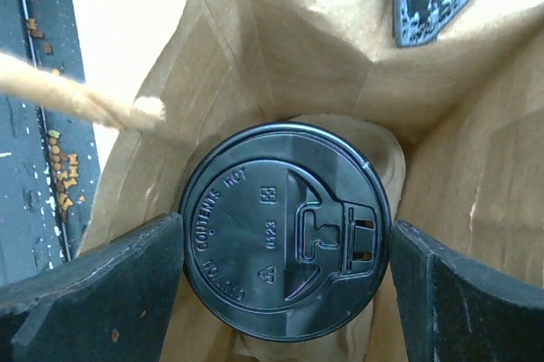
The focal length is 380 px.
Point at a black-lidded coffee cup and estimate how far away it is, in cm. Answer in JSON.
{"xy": [284, 228], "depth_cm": 14.3}
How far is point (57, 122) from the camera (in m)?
0.315
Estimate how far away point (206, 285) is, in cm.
14.3
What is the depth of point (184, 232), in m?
0.146
